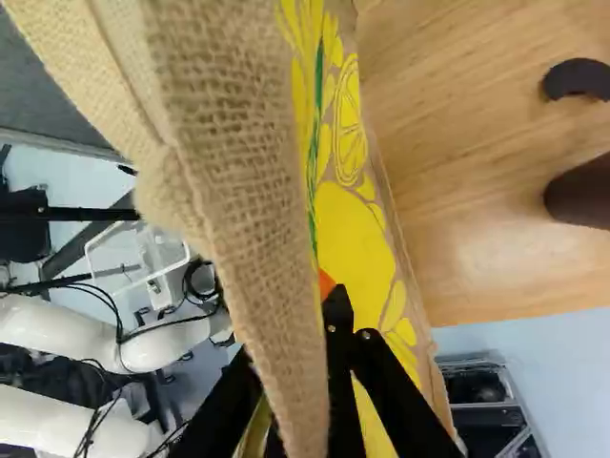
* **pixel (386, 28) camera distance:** 36.3 cm
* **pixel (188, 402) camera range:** 188.7 cm
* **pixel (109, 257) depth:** 81.5 cm
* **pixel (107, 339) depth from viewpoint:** 57.5 cm
